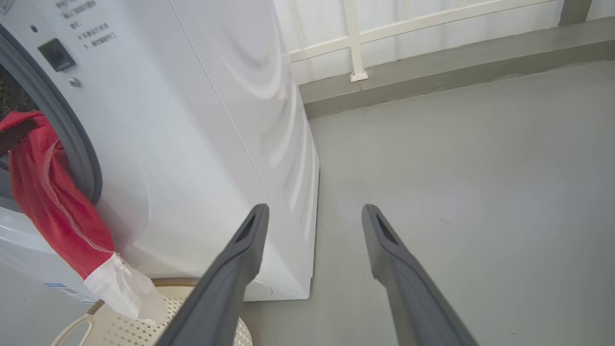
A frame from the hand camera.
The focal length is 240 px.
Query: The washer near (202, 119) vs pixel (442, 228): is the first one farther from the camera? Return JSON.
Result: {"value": false}
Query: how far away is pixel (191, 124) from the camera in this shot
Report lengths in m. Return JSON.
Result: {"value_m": 0.202}
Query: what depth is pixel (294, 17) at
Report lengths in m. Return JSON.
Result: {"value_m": 0.903}
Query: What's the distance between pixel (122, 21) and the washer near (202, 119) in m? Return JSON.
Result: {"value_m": 0.081}
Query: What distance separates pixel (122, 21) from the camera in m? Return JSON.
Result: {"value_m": 0.152}
